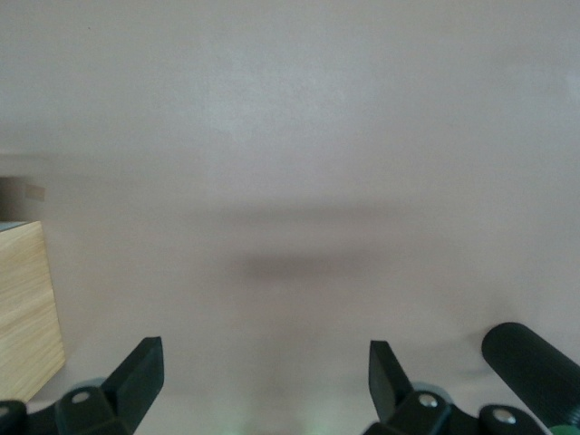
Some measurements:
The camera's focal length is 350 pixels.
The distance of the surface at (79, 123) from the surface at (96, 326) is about 13.4 inches.
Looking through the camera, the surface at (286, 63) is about 20.4 inches away.
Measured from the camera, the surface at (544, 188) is 22.4 inches away.
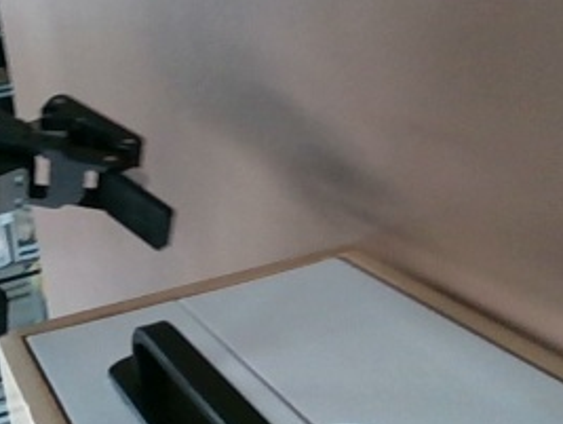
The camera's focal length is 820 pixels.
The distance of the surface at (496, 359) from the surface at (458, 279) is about 2.5 inches.
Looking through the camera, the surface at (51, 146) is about 15.6 inches away.
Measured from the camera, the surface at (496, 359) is 13.7 inches away.
